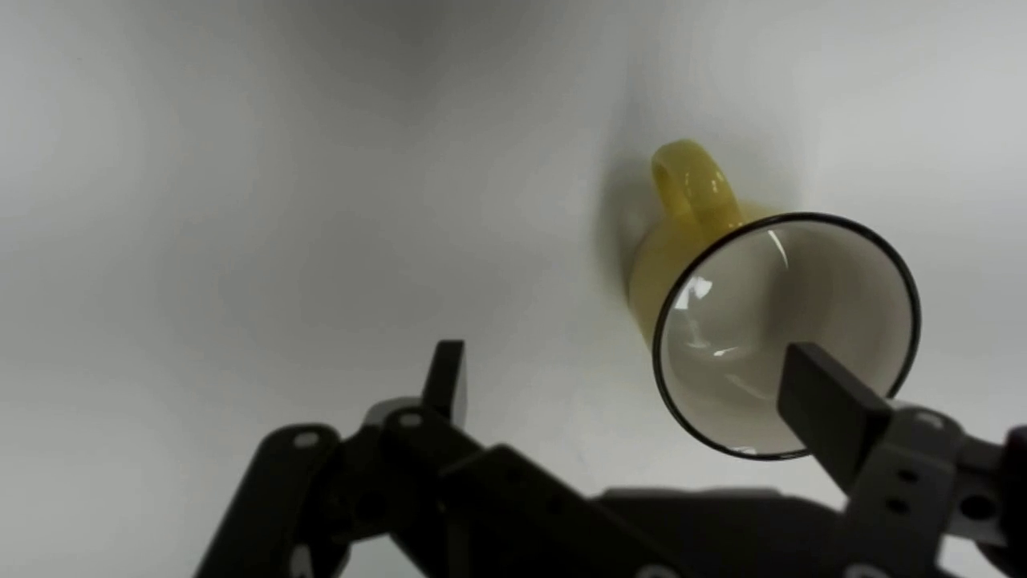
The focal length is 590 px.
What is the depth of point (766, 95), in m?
0.273
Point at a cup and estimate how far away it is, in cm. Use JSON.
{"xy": [754, 279], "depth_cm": 29.5}
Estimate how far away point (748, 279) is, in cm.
29.5
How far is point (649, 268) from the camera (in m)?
0.261
